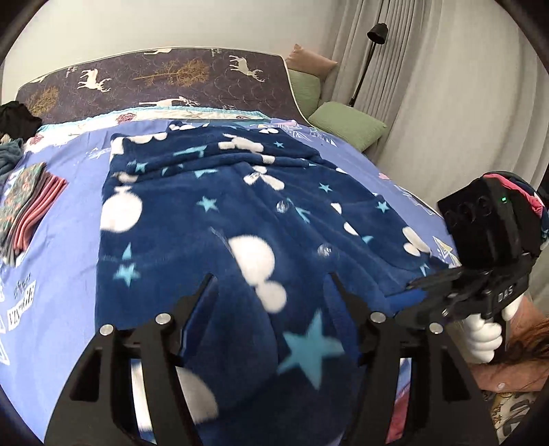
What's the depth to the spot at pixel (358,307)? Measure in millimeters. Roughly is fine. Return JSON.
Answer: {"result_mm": 82}
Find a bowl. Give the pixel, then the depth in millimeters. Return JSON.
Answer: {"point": null, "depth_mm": null}
